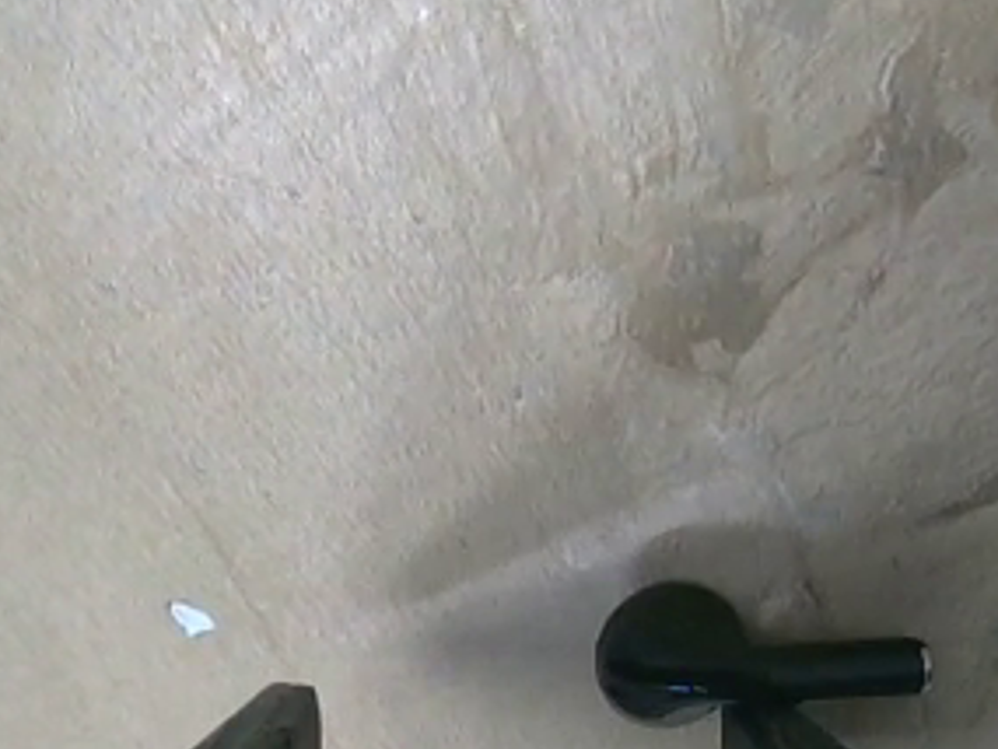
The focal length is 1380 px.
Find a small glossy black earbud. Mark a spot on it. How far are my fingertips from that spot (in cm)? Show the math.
Where the fingertips would meet: pixel (524, 717), depth ≈ 15.0 cm
Small glossy black earbud: pixel (677, 656), depth ≈ 14.4 cm
Ahead = object depth − fingertip depth = 14.4 − 15.0 = -0.6 cm
Right of the fingertips ≈ 1.6 cm
Down from the fingertips ≈ -0.7 cm
Straight-line distance = √(ahead² + right² + down²) = √((-0.6)² + 1.6² + (-0.7)²) = 1.8 cm
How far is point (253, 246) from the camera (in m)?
0.135
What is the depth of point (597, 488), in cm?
14.0
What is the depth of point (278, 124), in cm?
12.7
